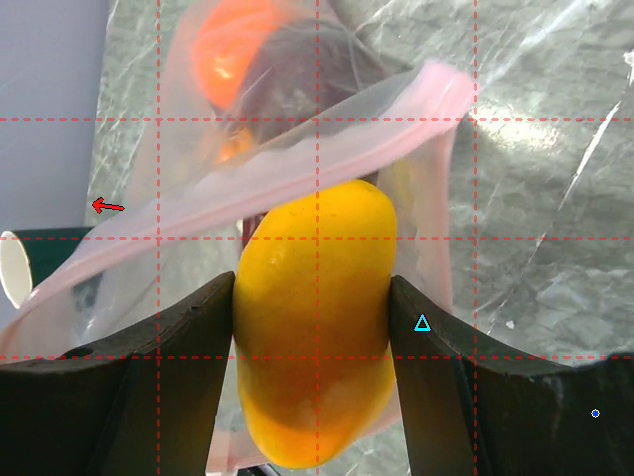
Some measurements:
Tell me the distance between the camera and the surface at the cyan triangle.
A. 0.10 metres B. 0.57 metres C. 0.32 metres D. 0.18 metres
A.
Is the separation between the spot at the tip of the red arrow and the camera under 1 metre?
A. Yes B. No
A.
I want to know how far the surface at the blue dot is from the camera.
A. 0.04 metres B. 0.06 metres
A.
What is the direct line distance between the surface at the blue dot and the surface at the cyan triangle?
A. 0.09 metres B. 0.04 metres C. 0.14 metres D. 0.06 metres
D.
